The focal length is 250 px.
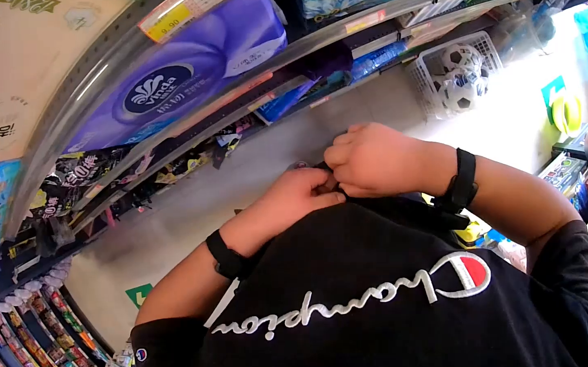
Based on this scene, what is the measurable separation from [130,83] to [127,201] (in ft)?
4.494

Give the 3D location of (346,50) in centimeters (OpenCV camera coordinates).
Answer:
(15.5, -40.0, 66.7)

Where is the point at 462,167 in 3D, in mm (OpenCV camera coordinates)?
(186, -13, 232)

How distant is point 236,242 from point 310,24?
0.384 meters

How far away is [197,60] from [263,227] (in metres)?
0.231

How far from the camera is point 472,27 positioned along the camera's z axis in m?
0.898

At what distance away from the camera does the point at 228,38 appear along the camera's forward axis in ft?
0.886

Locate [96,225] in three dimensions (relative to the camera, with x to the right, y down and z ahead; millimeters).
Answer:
(-1358, 333, 1306)

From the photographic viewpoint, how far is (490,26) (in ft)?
2.858

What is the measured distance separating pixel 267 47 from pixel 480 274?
1.356ft

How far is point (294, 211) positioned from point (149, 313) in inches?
9.49

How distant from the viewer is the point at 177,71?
0.279 metres

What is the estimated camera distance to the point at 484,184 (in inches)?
8.65

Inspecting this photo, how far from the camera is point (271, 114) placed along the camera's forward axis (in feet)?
2.678

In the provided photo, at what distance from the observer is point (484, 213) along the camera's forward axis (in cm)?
23.1

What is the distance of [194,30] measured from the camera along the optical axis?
0.202 metres

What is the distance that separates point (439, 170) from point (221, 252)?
10.81 inches

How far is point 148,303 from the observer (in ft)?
0.876
